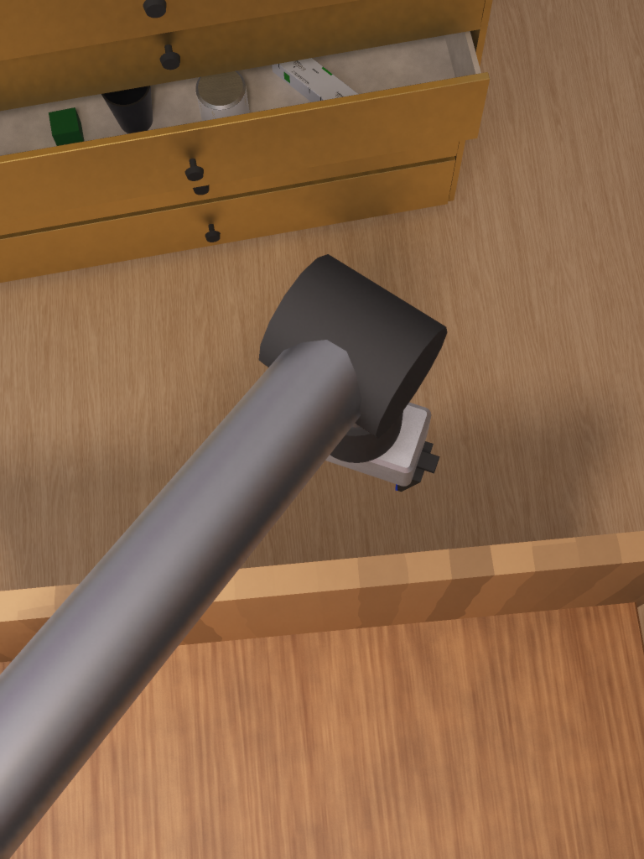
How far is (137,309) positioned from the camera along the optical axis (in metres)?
2.026

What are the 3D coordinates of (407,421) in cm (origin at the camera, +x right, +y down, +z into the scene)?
(5.5, -0.5, 71.0)

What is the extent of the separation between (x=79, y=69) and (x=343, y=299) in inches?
43.31

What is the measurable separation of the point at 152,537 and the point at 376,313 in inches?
6.18

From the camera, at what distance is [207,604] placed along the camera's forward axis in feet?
1.608

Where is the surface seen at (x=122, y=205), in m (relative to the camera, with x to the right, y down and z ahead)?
(-0.335, -0.374, 1.856)

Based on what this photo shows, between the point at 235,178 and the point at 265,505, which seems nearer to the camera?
the point at 265,505

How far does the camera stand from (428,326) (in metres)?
0.545

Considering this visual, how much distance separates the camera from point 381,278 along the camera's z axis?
6.678 feet

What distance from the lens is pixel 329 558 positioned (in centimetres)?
188.3

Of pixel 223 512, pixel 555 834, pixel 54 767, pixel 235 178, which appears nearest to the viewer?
pixel 54 767

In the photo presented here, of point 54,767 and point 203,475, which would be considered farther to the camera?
point 203,475

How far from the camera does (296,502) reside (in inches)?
75.32

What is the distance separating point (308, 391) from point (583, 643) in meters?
0.493

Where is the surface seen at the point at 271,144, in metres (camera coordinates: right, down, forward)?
(-0.075, -0.419, 1.629)

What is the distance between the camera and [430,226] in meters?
2.066

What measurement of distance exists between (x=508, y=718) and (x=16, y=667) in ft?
1.788

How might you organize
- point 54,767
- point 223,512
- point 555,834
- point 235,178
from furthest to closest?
point 235,178 → point 555,834 → point 223,512 → point 54,767

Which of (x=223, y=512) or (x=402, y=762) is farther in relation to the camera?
(x=402, y=762)

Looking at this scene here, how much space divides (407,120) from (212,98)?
0.947ft

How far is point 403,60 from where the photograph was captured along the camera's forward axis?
1.763 metres

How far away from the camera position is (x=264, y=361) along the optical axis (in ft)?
1.859

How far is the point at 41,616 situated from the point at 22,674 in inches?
11.05
